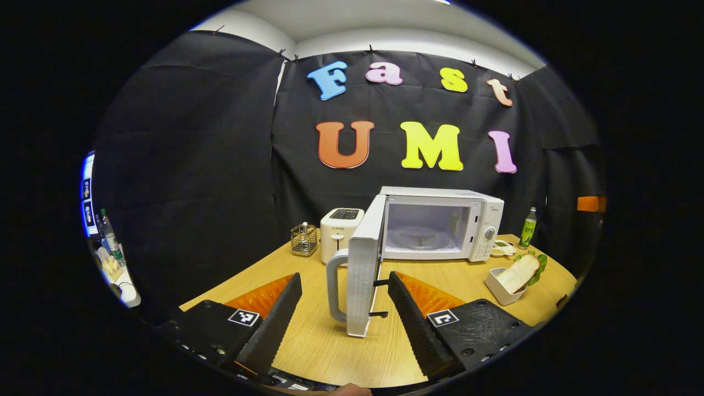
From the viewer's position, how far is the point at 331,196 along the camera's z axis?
0.867 metres

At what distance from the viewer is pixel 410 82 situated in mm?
742

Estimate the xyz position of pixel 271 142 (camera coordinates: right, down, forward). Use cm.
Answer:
(-41.9, -35.3, 82.1)

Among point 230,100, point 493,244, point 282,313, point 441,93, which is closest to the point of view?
point 282,313

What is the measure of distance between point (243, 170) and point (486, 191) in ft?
4.044

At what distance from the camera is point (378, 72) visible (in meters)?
0.759

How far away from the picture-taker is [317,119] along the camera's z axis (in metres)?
0.836

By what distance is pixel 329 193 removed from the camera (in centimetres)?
86.5

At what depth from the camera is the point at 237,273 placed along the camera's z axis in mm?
686

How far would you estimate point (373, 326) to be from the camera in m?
0.233

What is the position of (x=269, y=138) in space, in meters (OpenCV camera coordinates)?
(-0.433, -0.374, 0.815)

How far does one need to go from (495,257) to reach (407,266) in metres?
0.351

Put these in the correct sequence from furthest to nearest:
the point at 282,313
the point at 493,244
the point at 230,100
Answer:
1. the point at 230,100
2. the point at 493,244
3. the point at 282,313

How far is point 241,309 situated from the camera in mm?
65

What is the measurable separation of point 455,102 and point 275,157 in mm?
1066

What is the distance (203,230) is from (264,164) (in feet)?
1.594

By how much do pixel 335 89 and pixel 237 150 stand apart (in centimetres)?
64.2

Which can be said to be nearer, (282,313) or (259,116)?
(282,313)

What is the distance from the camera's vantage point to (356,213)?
21.52 inches

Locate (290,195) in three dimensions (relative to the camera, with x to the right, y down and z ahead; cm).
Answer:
(-31.9, -3.0, 88.3)

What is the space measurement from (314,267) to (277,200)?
56.9 cm

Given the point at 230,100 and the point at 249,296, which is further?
the point at 230,100

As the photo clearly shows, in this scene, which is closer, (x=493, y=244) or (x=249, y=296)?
(x=249, y=296)
